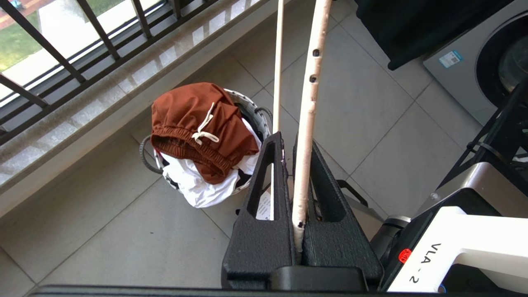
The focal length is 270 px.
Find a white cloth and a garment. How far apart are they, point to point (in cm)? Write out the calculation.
White cloth: at (204, 194), depth: about 82.3 cm
Garment: at (200, 133), depth: about 74.7 cm
Offset across the image: about 18.1 cm
Depth offset = 82.3 - 74.7 = 7.6 cm
Distance = sqrt(offset across the image^2 + depth offset^2) = sqrt(18.1^2 + 7.6^2) = 19.6 cm
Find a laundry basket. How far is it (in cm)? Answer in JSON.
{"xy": [253, 112], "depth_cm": 94.2}
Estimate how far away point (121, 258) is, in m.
1.059
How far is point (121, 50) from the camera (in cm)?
87.8
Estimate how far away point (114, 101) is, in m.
0.903
